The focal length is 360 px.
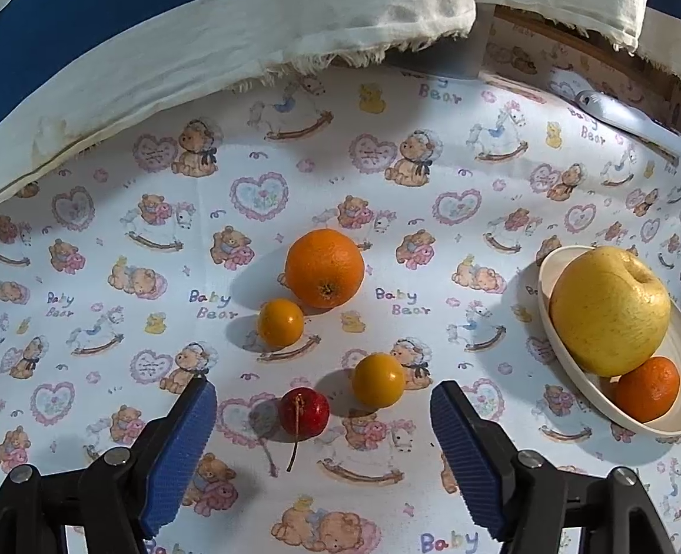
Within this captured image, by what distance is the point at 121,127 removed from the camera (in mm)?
137

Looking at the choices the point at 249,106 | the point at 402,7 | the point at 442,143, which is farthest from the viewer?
the point at 442,143

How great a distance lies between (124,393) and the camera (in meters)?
0.178

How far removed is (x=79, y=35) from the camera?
0.101 metres

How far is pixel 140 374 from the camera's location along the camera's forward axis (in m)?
0.190

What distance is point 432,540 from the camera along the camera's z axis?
0.135 m

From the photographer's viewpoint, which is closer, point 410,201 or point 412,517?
point 412,517

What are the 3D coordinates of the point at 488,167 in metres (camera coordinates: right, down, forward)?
(0.100, -0.073, 0.221)

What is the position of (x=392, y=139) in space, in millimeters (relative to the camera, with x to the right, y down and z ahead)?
(32, -82, 205)

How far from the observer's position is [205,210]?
0.221 meters

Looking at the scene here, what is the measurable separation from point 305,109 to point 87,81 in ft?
0.392

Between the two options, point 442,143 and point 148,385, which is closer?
point 148,385

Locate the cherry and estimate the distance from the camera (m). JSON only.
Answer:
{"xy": [304, 412], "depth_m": 0.167}

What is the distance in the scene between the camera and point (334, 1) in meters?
0.088

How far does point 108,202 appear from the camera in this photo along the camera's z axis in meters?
0.199

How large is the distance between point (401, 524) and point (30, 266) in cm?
30.7

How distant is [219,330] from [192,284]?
0.047m

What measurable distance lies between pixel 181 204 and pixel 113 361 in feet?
0.366
